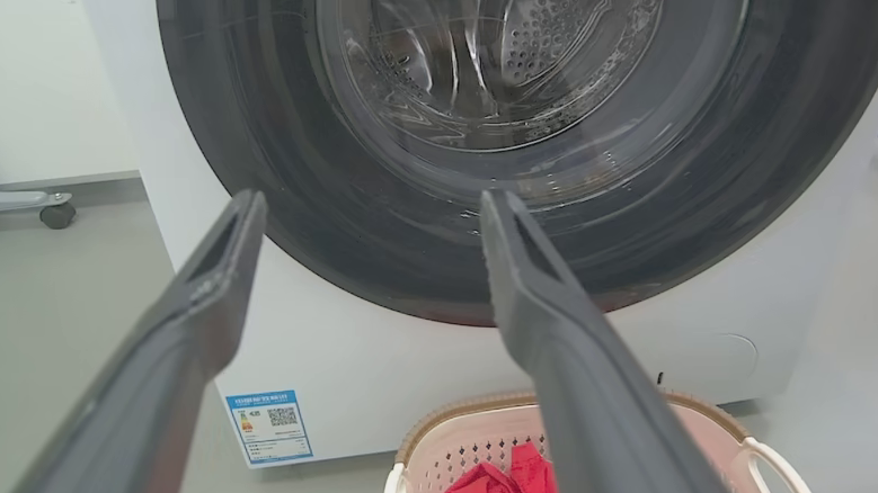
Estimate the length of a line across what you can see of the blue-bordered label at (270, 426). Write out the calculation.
Actual size ≈ 7.2 cm
Edge pixels: (237, 431), (303, 422)
Apparent size = √((303 − 237)² + (431 − 422)²) = 67 px
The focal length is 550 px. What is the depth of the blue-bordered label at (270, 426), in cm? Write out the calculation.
Depth = focal length × actual size ÷ apparent size = 550 × 7.2 ÷ 67 = 59.1 cm
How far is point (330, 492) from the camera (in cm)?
61.0
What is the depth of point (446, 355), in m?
0.531
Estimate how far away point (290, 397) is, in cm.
55.5
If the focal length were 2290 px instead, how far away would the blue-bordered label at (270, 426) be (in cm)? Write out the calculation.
Depth = focal length × actual size ÷ apparent size = 2290 × 7.2 ÷ 67 = 246.1 cm
